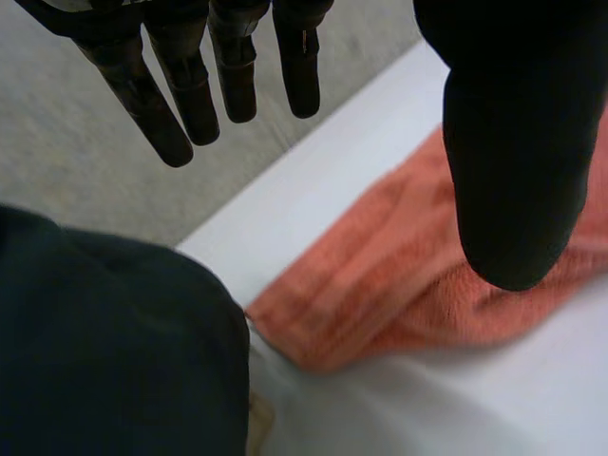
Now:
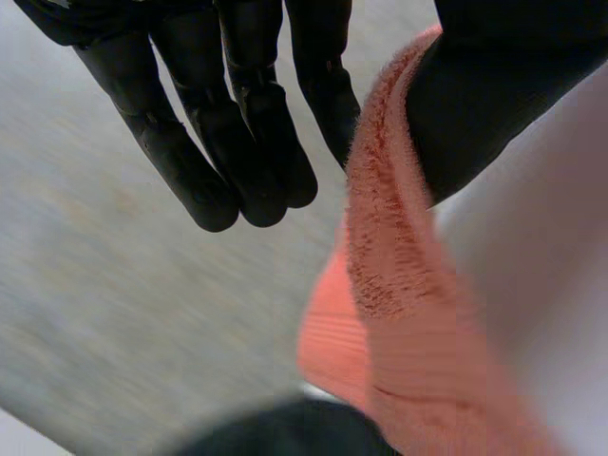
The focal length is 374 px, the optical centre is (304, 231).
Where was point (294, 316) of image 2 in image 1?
[138, 194]
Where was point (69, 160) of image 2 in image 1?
out of view
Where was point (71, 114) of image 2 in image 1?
out of view
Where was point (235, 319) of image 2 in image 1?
[58, 178]
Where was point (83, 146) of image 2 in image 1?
out of view
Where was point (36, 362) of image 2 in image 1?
out of view
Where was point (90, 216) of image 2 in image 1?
out of view
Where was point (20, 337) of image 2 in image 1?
out of view
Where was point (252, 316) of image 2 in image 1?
[83, 181]
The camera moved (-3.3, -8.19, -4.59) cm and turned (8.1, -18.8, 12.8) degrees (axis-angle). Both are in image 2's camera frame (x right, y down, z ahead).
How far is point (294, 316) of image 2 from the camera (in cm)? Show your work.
Match in image 1: (138, 194)
Lens distortion: small
With the camera's turn undone = (138, 194) rotated by (-8.1, 18.8, -12.8) degrees = (272, 269)
Parallax in y = 269 - 316 = -47 px
Pixels from centre = 269 - 231 = 38 px
Depth = (focal length * move down - pixels from centre * move ahead) / parallax = (374 * (-8.19) - 38 * (-4.59)) / (-47) = (-3063.06 - (-174.42)) / (-47) = -2888.64 / (-47) = 61.5 cm
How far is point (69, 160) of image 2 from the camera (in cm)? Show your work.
Match in image 1: out of view, so can't triangulate
Depth: about 50.1 cm
